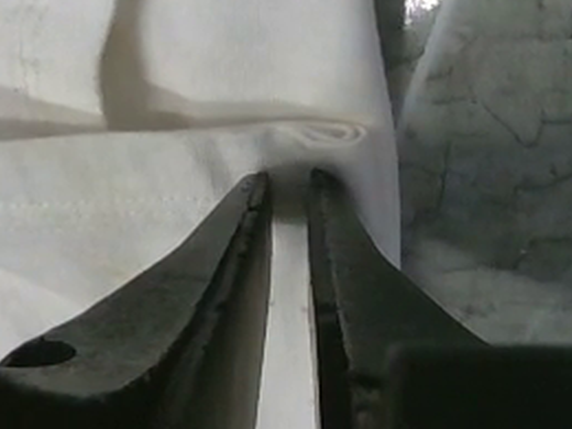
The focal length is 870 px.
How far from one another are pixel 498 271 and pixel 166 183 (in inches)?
2.38

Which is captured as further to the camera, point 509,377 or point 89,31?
point 89,31

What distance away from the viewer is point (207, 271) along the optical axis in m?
0.107

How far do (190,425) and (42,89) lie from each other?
89 mm

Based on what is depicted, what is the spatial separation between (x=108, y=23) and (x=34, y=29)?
0.017 metres

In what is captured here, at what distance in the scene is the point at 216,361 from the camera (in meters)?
0.108

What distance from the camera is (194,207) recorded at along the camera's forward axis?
158 mm

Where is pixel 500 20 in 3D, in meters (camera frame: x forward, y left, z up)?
(0.124, -0.032, 0.028)

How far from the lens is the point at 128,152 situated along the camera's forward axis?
0.521ft

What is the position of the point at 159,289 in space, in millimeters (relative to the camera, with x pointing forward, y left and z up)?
(98, 14, -8)

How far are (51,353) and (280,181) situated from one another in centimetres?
7.4

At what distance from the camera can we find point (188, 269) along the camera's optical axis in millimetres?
105

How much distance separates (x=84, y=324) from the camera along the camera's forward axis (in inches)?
3.47

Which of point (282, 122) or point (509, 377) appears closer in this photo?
point (509, 377)

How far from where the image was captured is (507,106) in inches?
5.14

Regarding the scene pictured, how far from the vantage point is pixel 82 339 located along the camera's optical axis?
83 mm

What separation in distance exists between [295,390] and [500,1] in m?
0.084

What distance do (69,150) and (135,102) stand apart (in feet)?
0.060

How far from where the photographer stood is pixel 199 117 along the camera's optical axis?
15.0 cm

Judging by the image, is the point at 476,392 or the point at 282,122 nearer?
the point at 476,392

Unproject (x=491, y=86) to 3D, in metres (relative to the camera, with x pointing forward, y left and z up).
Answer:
(0.130, -0.031, 0.020)
